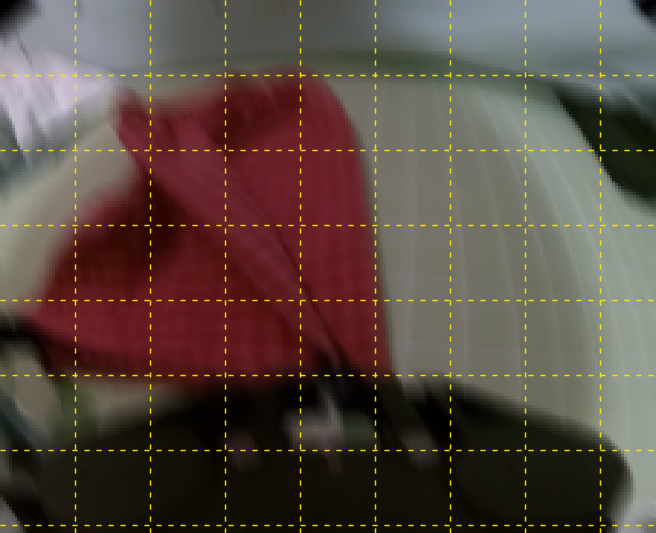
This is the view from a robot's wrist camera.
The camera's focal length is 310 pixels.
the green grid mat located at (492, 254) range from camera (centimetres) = 20.2
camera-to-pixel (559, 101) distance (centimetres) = 37.9
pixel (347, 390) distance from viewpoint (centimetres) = 9.1
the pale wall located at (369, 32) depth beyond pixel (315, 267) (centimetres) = 14.5
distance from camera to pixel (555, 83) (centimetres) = 33.2
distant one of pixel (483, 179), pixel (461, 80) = pixel (461, 80)
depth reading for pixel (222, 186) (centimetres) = 19.5
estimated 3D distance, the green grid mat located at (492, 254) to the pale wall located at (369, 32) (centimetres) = 37.9
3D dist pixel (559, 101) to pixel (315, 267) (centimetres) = 57.9
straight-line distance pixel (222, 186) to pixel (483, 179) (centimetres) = 22.1
